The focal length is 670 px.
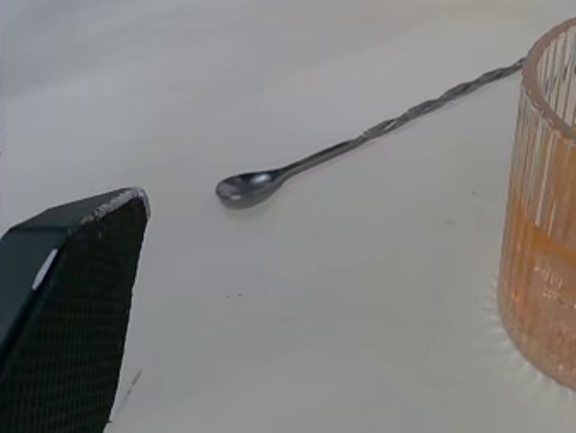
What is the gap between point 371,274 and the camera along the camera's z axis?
0.24 metres

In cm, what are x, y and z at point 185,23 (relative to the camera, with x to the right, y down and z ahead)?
(-5.7, -10.7, 36.7)

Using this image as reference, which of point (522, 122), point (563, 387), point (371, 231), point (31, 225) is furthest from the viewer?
point (371, 231)

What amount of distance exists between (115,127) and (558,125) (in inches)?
8.44

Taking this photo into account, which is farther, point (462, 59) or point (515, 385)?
point (462, 59)

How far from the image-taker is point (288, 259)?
249 mm

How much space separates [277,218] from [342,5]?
0.513ft

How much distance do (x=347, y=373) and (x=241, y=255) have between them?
6.1 centimetres

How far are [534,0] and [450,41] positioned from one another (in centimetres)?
5.9

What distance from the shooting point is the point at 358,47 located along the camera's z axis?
33.3 cm

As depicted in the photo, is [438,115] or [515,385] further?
[438,115]

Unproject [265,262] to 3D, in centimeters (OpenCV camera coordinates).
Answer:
(-0.8, 1.7, 24.9)

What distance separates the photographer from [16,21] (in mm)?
389

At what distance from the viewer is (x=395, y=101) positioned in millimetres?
300

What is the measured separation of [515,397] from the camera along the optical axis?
0.677ft

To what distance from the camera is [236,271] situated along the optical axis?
0.814ft

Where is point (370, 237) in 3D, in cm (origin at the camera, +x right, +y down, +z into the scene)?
(3.0, 0.7, 25.2)

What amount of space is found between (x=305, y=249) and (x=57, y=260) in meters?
0.18

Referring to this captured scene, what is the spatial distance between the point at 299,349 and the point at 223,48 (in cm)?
18.2

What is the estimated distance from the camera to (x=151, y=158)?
0.963ft

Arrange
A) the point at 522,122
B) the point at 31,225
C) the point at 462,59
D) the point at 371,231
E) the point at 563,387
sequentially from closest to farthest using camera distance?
1. the point at 31,225
2. the point at 522,122
3. the point at 563,387
4. the point at 371,231
5. the point at 462,59

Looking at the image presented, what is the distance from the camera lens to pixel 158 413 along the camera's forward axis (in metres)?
0.21
